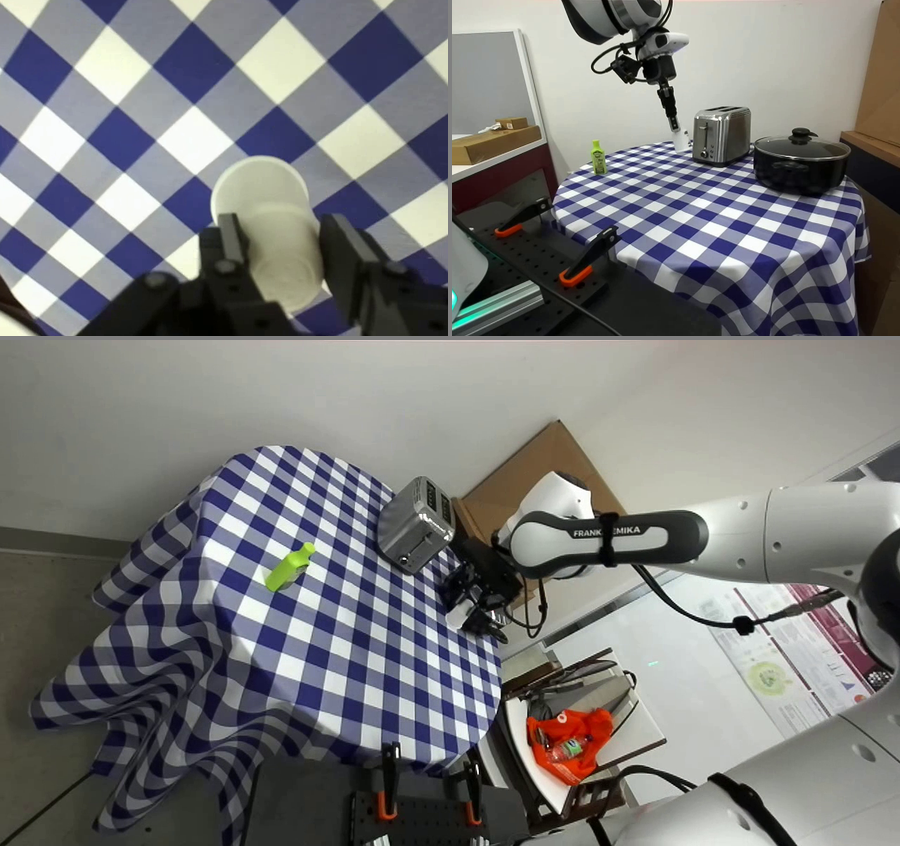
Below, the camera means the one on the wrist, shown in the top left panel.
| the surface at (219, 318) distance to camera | 110 mm |
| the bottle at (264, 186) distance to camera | 194 mm |
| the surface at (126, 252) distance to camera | 431 mm |
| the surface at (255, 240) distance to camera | 165 mm |
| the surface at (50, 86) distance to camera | 358 mm |
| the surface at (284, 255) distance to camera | 159 mm |
